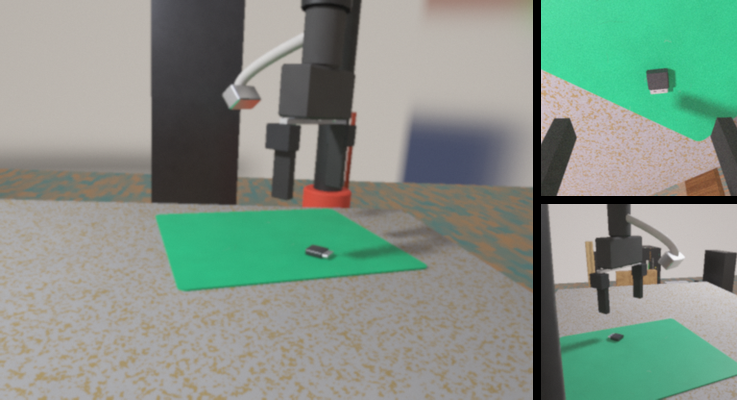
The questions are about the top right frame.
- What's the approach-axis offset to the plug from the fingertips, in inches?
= 2.8
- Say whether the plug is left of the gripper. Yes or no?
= No.
